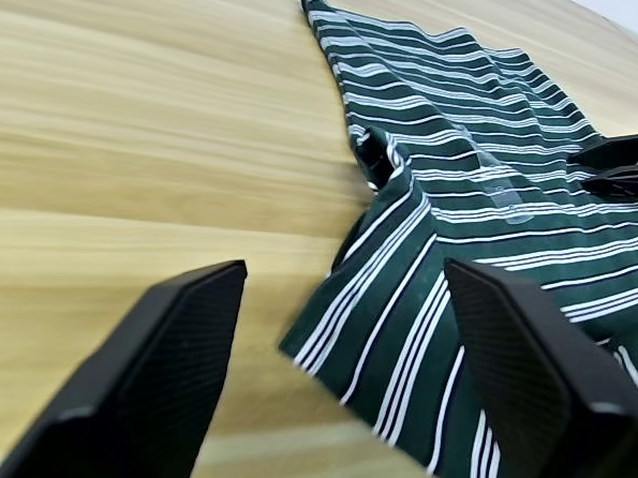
Question: How far does the camera sit from the T-shirt at (449, 182)? Use a full sentence.
Answer: Seen from the camera, the T-shirt at (449, 182) lies at a depth of 21.4 cm.

Question: What's the straight distance from the spot at (172, 4) over to the T-shirt at (449, 182)? Use a full sentence.
Answer: Going straight from the spot at (172, 4) to the T-shirt at (449, 182) covers 24.5 cm.

Question: Along the camera's viewing axis, how much farther is the spot at (457, 295) than the spot at (530, 311)? Use a full sentence.
Answer: The depth of the spot at (457, 295) minus the depth of the spot at (530, 311) comes out to 2.8 cm.

Question: how far away is the spot at (466, 80) from the camera in this shot
Use a full sentence.
Answer: The z-distance from the camera to the spot at (466, 80) is 32.3 cm.

Question: Check whether the distance from the camera to the spot at (406, 376) exceeds 20 cm. Return a boolean.
Answer: False

Question: depth from camera for the spot at (474, 445)
Use a full sentence.
Answer: Along the camera's viewing axis, the spot at (474, 445) is 13.2 cm out.

Question: what depth is the spot at (172, 4) at
Use a full sentence.
Answer: The spot at (172, 4) is at a depth of 25.5 cm.

